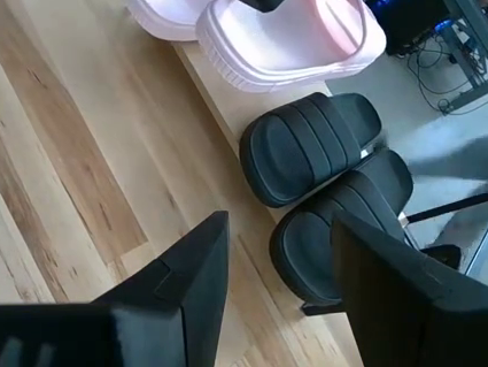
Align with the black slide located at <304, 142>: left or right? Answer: right
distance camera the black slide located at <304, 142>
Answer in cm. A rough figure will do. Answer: 37
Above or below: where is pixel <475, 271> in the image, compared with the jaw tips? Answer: below
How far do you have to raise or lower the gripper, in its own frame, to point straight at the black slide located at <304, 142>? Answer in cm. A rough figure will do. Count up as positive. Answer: -6
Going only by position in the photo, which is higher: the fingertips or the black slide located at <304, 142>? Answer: the black slide located at <304, 142>
